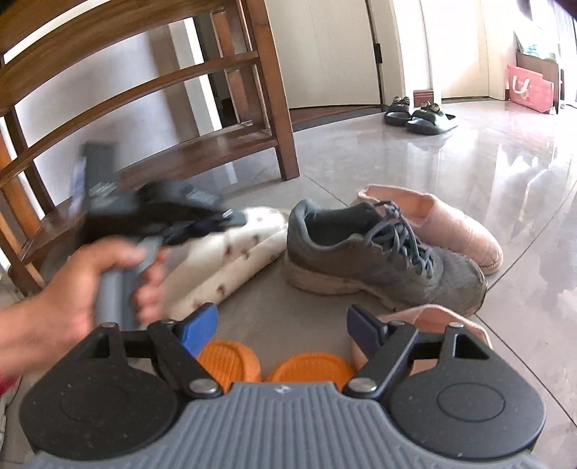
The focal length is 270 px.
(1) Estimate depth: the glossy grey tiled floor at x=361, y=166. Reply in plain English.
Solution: I'd estimate 62.8 cm.
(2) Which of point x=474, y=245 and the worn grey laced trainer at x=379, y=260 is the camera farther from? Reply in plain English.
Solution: Point x=474, y=245 lies farther out.
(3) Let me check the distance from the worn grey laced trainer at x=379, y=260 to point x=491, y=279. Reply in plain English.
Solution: roughly 20.5 cm
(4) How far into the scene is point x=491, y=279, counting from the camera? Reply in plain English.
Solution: Looks like 29.7 cm.
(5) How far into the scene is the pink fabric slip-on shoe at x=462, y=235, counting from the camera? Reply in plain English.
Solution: Close to 29.8 cm.
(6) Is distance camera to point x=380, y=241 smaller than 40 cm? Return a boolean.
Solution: true
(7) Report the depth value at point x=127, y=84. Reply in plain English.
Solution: Close to 59.8 cm.
